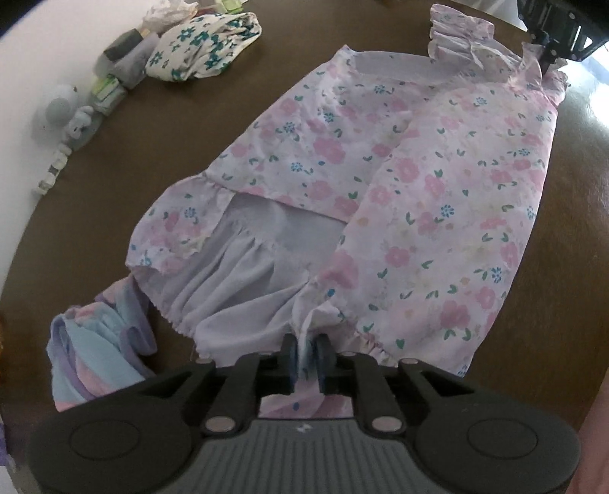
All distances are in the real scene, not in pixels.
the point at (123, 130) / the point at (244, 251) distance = 328 mm
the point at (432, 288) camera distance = 160 mm
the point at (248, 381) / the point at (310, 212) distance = 147 mm
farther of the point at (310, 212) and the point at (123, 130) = the point at (123, 130)
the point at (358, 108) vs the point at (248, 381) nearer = the point at (248, 381)
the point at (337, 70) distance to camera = 218 mm
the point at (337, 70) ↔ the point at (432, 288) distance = 215 mm
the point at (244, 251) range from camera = 198 mm
